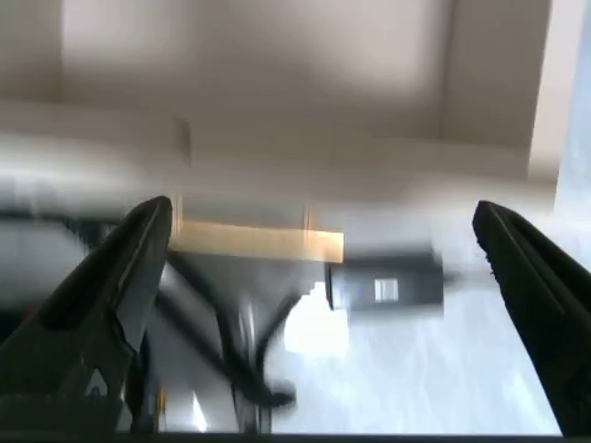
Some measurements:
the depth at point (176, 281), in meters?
0.498

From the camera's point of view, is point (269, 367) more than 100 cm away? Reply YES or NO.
NO

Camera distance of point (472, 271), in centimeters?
74.9

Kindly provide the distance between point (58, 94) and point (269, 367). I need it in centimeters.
59.6

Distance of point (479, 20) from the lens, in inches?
13.4

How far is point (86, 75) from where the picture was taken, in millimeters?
360

